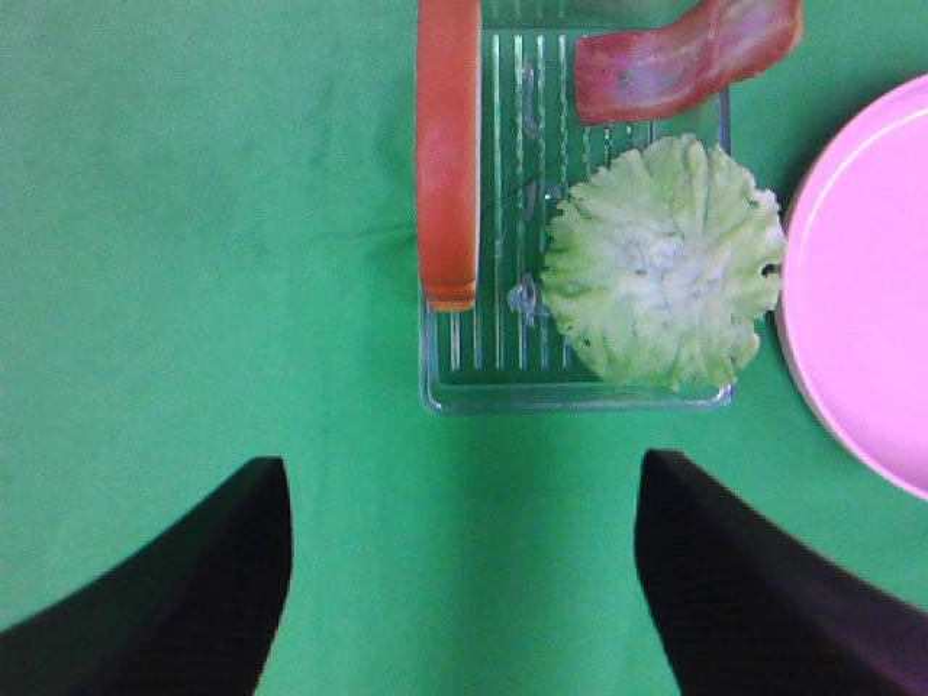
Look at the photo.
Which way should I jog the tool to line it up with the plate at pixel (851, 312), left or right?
Right.
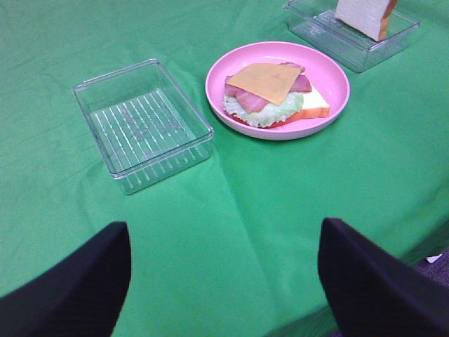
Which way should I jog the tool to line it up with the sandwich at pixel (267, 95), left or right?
Right.
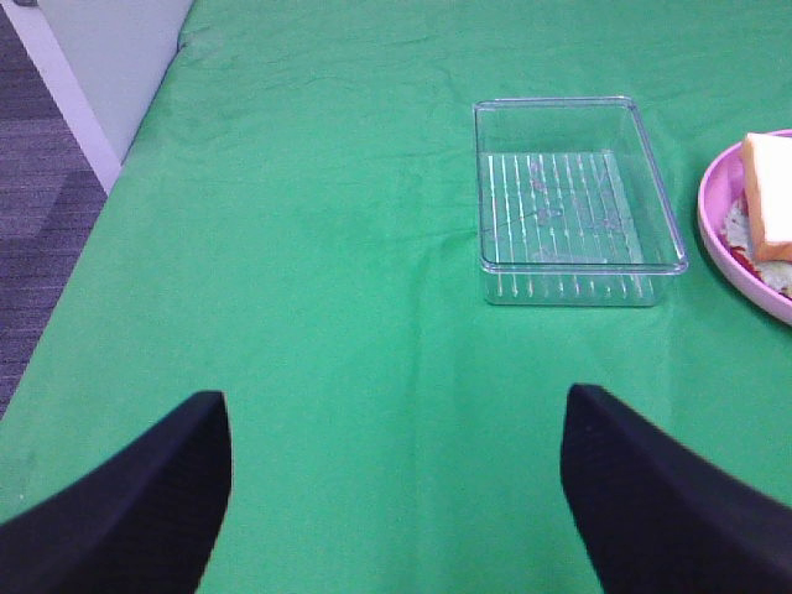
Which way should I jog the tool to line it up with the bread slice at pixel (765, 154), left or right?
Right.
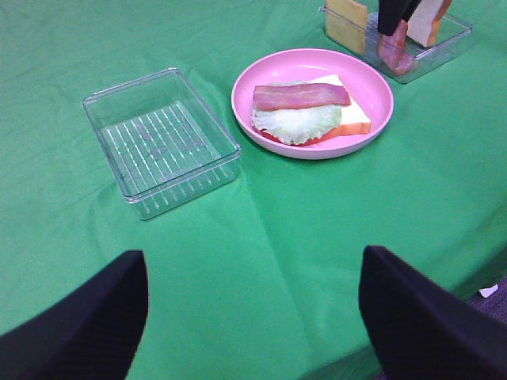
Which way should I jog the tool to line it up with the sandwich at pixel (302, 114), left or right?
Right.
